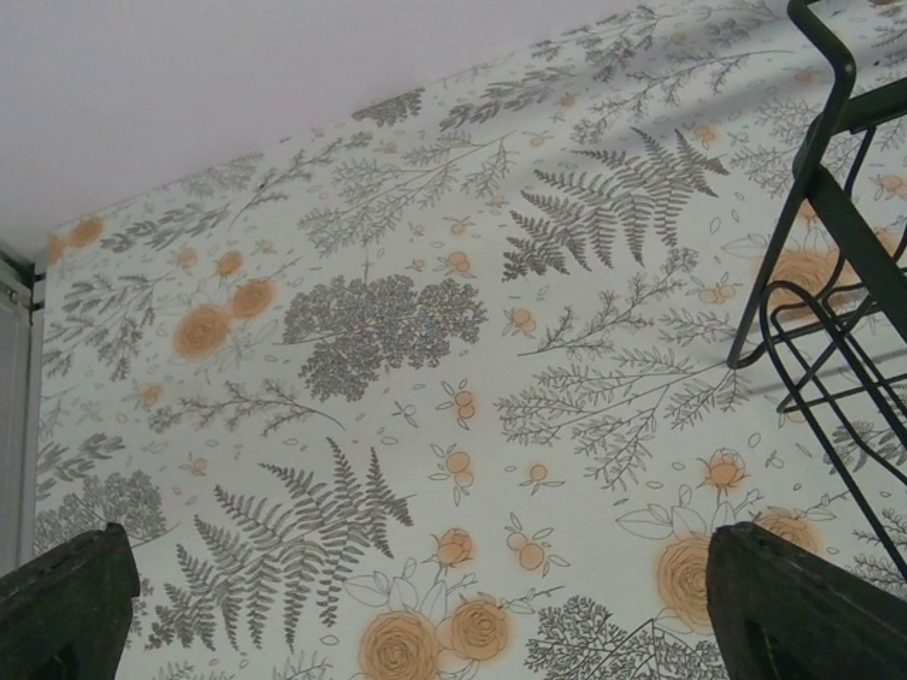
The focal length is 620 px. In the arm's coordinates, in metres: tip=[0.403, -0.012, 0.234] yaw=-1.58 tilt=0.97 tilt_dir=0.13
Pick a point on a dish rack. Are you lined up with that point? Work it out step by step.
Dish rack: pixel (900, 407)
Going straight down, the gripper lands at: (516, 646)
Gap right in the picture ≈ 0.188 m
Gap up in the picture ≈ 0.097 m
Picture right, in the arm's axes = (cos(yaw), sin(yaw)) = (cos(-1.58), sin(-1.58)) = (-0.009, -1.000)
Picture up, in the arm's axes = (-sin(yaw), cos(yaw)) = (1.000, -0.009)
Move = gap right × picture right + gap up × picture up = 0.188 × (-0.009, -1.000) + 0.097 × (1.000, -0.009) = (0.095, -0.189) m
New position = tip + move = (0.403, -0.012) + (0.095, -0.189) = (0.498, -0.201) m
Length of the move = √(0.095² + (-0.189)²) = 0.212 m
Lined up (within 0.02 m)? 0.212 ≥ 0.02, so no
